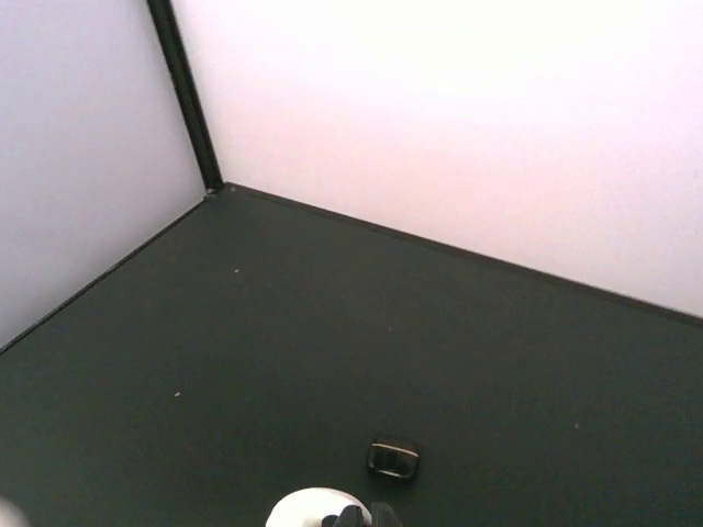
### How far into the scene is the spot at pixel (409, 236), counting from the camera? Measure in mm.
789 mm.

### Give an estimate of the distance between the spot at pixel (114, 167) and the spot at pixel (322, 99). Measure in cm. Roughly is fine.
38 cm.

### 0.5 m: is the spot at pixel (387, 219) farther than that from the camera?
Yes.

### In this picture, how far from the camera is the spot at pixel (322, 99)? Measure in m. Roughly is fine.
0.73 m.

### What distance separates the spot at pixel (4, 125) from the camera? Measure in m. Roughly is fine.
0.65 m.

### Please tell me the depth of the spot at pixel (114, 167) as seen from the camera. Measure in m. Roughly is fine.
0.81 m.

